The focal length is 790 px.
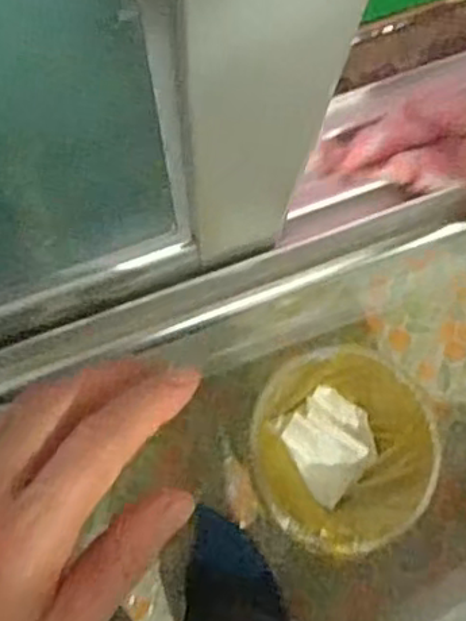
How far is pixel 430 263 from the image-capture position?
52.48 inches

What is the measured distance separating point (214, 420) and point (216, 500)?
11.6 centimetres

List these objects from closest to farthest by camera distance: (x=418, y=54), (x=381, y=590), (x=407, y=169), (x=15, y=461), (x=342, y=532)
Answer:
(x=15, y=461) → (x=407, y=169) → (x=418, y=54) → (x=342, y=532) → (x=381, y=590)

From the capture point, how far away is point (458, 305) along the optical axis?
1.335m

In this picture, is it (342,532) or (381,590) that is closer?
(342,532)

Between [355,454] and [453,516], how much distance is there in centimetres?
18.1

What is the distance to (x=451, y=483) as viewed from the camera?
127.5 centimetres

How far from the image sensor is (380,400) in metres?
1.139

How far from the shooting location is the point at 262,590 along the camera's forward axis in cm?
126.2

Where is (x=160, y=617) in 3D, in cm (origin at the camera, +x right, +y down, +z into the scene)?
(-10.8, 43.3, 124.9)

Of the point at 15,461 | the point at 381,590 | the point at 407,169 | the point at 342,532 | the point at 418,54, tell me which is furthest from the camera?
the point at 381,590

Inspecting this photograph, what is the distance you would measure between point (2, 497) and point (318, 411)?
985 millimetres

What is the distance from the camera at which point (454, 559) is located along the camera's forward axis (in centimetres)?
123.8

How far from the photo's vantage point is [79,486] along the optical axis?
0.264 meters

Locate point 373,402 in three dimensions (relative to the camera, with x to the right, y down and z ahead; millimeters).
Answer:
(194, 121, 1149)

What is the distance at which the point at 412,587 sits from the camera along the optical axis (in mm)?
1237

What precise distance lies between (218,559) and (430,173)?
3.221 ft

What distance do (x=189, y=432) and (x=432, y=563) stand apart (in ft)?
1.306

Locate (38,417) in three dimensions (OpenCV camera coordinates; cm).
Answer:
(-6.6, 3.5, 27.8)

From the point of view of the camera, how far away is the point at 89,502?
26.7 cm

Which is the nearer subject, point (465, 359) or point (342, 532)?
point (342, 532)

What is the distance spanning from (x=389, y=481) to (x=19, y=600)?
93.2 centimetres

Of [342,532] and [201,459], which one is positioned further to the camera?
[201,459]
